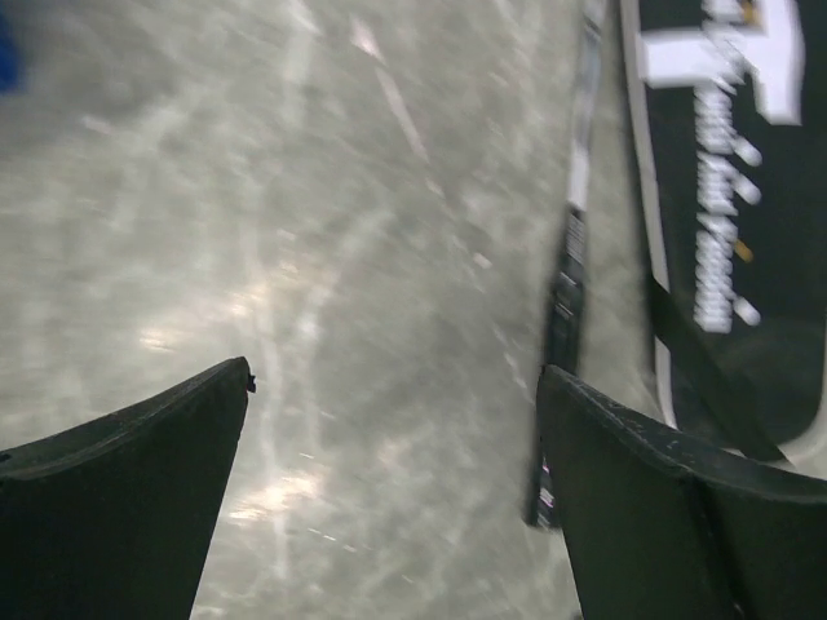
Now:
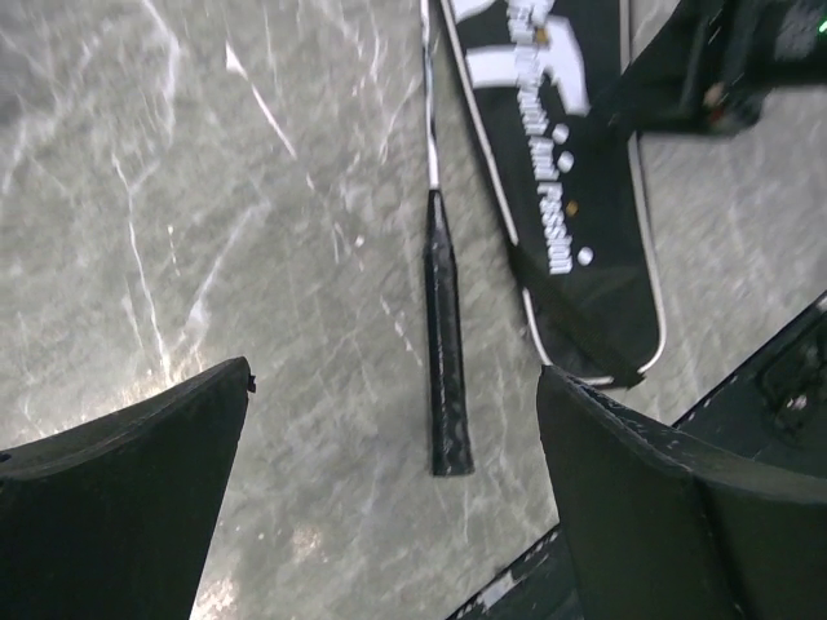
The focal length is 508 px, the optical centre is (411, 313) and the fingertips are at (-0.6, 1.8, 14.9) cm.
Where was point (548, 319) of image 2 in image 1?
[685, 379]
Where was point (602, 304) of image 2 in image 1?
[756, 368]
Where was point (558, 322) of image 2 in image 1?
[694, 382]
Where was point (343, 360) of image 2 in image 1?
[447, 387]
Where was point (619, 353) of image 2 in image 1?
[761, 425]
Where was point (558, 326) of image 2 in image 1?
[694, 388]
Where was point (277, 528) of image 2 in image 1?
[365, 543]
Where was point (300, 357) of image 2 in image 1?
[404, 380]
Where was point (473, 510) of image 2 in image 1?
[560, 556]
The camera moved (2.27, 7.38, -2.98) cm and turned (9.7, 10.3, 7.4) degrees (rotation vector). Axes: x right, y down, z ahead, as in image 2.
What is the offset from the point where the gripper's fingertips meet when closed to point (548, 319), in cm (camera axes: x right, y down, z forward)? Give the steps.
In image 1: (685, 379)
Lens distortion: small
With the camera's turn undone = (685, 379) rotated by (-9.7, -10.3, -7.4) degrees = (594, 431)
Parallax in y = 431 − 319 = 112 px
Pixels from centre = 431 − 313 = 118 px
Depth = (focal length × move down − pixels from centre × move ahead) ÷ parallax = (508 × 7.38 − 118 × (-2.98)) ÷ 112 = (3749.04 − (-351.64)) ÷ 112 = 4100.68 ÷ 112 = 36.6 cm
Right of the camera = (x − centre x) × depth ÷ focal length = (548 − 411) × 36.6 ÷ 508 = 9.9 cm
Down from the camera = (y − centre y) × depth ÷ focal length = (319 − 313) × 36.6 ÷ 508 = 0.4 cm
From the fingertips = (right, down, depth) − fingertips = (9.9, 0.4, 36.6) − (-0.6, 1.8, 14.9) = (10.5, -1.4, 21.7) cm
Between the fingers? no
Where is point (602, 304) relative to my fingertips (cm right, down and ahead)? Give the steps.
In image 1: (756, 368)
Lens distortion: small
With the camera's turn undone = (756, 368) rotated by (-9.7, -10.3, -7.4) degrees = (651, 411)
Parallax in y = 411 − 304 = 107 px
Pixels from centre = 411 − 313 = 98 px
Depth = (focal length × move down − pixels from centre × move ahead) ÷ parallax = (508 × 7.38 − 98 × (-2.98)) ÷ 107 = (3749.04 − (-292.04)) ÷ 107 = 4041.08 ÷ 107 = 37.8 cm
Right of the camera = (x − centre x) × depth ÷ focal length = (602 − 411) × 37.8 ÷ 508 = 14.2 cm
Down from the camera = (y − centre y) × depth ÷ focal length = (304 − 313) × 37.8 ÷ 508 = -0.7 cm
From the fingertips = (right, down, depth) − fingertips = (14.2, -0.7, 37.8) − (-0.6, 1.8, 14.9) = (14.8, -2.5, 22.9) cm
Between the fingers? no
